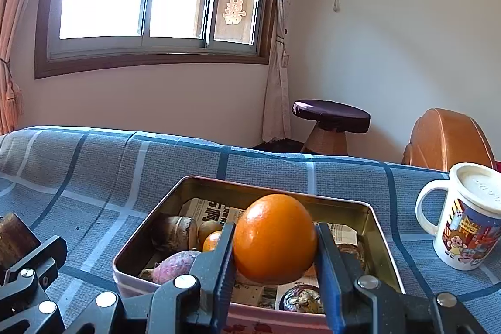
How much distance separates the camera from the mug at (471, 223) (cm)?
20.8
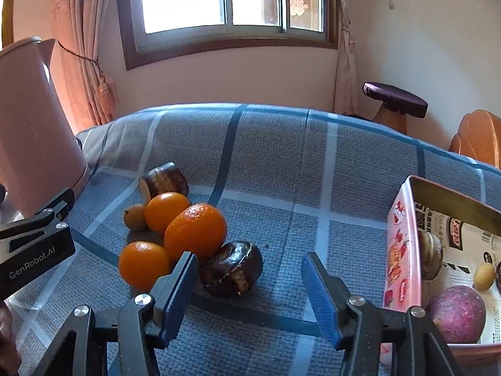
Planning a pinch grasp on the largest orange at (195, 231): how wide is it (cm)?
4.4
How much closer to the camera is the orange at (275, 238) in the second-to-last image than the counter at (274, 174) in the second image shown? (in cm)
11.9
